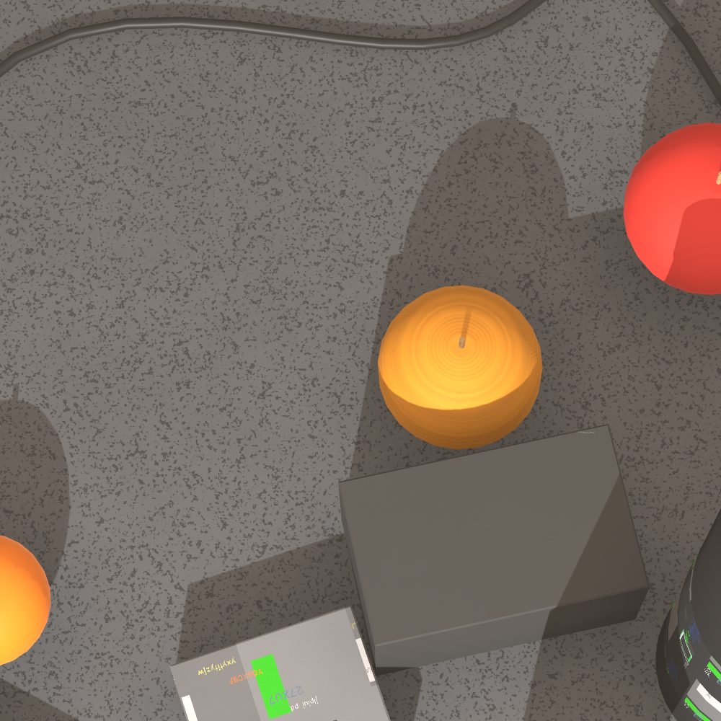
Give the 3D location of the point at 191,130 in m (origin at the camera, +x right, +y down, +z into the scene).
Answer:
(-0.081, -0.111, 1.301)

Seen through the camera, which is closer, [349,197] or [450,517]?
[450,517]

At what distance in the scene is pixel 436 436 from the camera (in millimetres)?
1212

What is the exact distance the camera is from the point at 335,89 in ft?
4.29

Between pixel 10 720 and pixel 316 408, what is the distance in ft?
0.66

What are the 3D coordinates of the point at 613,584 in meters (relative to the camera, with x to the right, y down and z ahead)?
(0.108, 0.096, 1.159)

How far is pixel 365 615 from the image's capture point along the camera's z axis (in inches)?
47.03

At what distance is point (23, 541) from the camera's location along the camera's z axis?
4.087 ft

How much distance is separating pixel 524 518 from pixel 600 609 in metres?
0.06

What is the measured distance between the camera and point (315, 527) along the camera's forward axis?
1246mm

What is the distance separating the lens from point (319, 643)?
120.2 centimetres

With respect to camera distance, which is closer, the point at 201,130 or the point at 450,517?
the point at 450,517

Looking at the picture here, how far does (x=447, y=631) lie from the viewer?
1.16 metres

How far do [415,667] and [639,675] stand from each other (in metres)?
0.10

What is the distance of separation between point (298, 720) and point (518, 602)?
0.378ft

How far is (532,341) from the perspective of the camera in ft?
3.99

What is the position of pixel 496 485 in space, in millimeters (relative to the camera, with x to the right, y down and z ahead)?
(59, 54, 1172)

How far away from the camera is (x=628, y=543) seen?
1.16 m

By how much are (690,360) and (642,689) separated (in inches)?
6.20

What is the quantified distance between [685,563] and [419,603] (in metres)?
0.15
